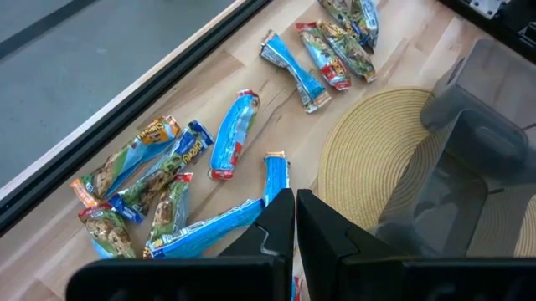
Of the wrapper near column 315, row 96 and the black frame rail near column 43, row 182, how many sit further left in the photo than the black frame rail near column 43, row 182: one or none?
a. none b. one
a

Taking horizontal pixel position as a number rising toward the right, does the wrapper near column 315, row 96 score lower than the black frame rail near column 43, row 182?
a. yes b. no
b

